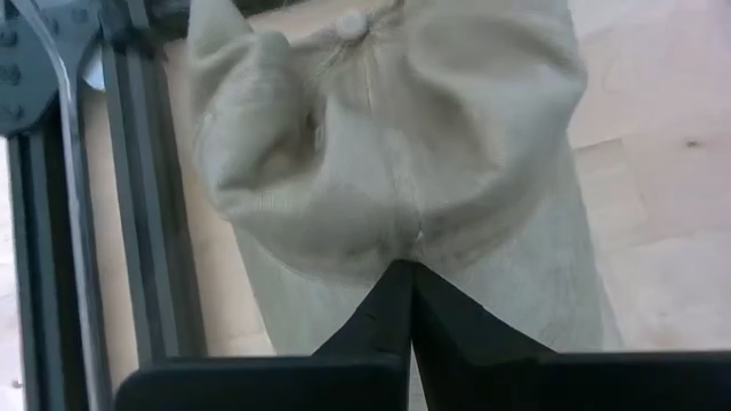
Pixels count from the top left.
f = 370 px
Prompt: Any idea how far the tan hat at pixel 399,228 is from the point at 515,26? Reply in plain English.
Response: The 3D distance between the tan hat at pixel 399,228 and the point at 515,26 comes to 7.1cm.

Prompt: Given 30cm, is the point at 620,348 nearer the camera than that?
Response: Yes.

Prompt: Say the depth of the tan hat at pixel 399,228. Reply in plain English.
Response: From the lens, the tan hat at pixel 399,228 is about 11.1cm away.

